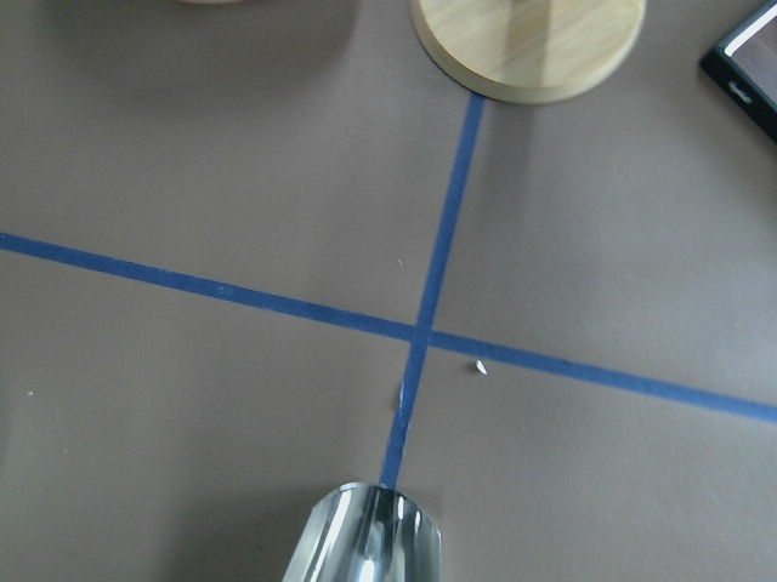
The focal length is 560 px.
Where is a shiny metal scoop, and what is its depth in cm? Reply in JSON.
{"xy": [368, 534], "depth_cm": 30.1}
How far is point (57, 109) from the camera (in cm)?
34.8
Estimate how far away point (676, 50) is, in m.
0.36
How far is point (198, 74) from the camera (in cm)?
35.3
